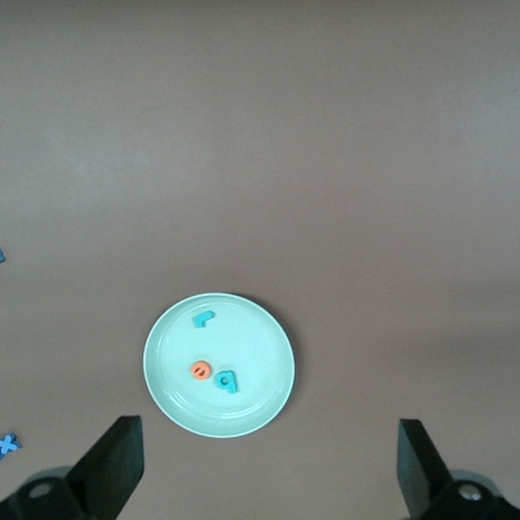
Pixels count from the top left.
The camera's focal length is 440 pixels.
### The green plate at [256, 342]: how wide, in centimetres? Number only.
20

### At what distance from the camera does the green plate at [256, 342] appear, in centimetres? Number only.
58

